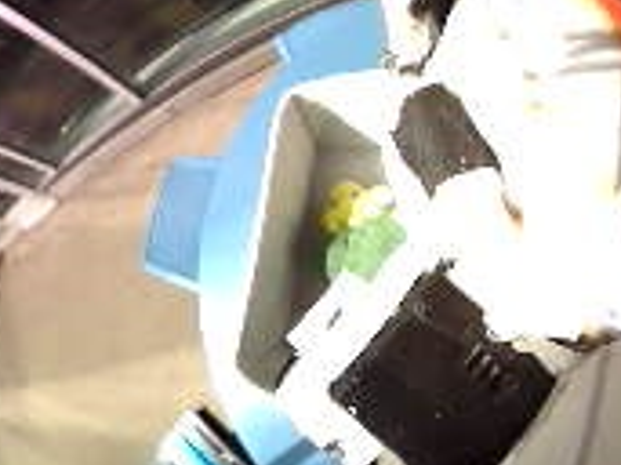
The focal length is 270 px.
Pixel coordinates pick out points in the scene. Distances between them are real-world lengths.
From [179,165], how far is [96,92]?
4.072 ft

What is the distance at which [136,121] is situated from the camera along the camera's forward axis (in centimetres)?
151.0

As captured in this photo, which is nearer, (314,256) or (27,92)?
(314,256)

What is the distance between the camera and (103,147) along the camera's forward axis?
1.57m

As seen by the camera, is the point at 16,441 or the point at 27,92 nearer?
the point at 27,92

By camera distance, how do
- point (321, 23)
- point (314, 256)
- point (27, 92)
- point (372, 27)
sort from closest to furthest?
point (314, 256), point (372, 27), point (321, 23), point (27, 92)

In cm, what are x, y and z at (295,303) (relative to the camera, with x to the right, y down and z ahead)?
(-1.9, 10.7, 41.5)

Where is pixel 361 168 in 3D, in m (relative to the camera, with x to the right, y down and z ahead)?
(0.081, -0.098, 0.435)

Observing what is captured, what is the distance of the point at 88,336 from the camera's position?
4.658 feet

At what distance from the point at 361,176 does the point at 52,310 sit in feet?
8.50

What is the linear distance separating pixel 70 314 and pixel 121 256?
76.0 centimetres

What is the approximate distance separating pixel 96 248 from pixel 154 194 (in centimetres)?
66.4

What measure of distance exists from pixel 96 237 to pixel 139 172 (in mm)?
609

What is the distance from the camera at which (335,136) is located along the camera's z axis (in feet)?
1.35

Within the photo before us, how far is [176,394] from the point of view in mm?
1201

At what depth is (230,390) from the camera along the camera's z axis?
0.41 m

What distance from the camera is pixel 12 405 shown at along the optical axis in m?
1.51

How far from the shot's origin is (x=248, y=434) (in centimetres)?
38.9

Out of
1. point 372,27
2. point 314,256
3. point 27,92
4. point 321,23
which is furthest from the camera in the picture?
point 27,92

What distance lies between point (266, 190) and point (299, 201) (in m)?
0.11

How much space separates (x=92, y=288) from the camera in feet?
4.92

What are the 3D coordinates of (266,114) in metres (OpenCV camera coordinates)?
(-0.077, -0.235, 0.519)

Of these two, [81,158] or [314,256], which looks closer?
[314,256]
